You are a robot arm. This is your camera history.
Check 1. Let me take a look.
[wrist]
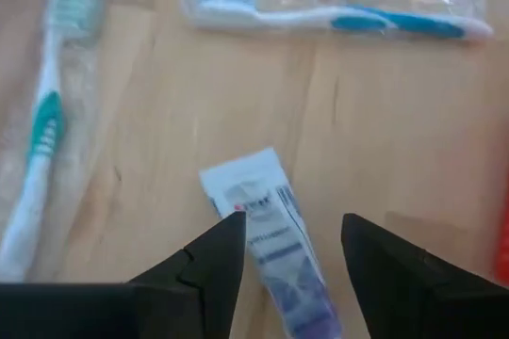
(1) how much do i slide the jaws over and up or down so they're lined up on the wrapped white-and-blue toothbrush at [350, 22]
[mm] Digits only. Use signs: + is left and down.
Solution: [-31, -73]
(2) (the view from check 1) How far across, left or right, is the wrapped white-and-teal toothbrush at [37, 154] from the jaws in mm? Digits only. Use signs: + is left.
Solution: 114
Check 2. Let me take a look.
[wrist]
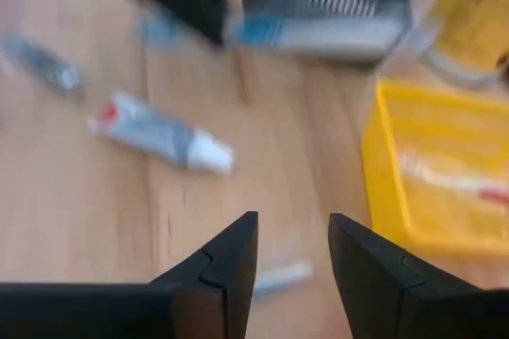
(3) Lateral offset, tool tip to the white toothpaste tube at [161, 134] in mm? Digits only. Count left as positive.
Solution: 83
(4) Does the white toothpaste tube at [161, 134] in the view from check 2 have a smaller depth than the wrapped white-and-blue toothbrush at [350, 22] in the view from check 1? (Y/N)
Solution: N
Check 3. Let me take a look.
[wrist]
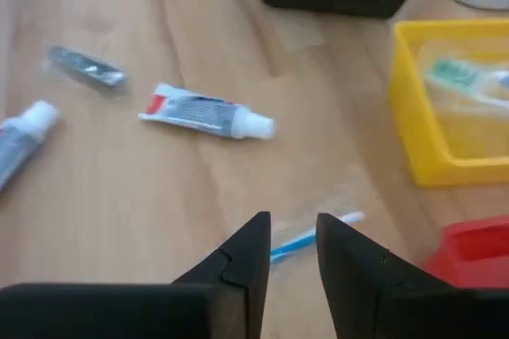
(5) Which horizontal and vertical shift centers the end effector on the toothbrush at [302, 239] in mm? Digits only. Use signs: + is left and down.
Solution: [-9, 50]
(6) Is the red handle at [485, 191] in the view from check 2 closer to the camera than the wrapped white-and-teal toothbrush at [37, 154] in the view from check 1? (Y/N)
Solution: N
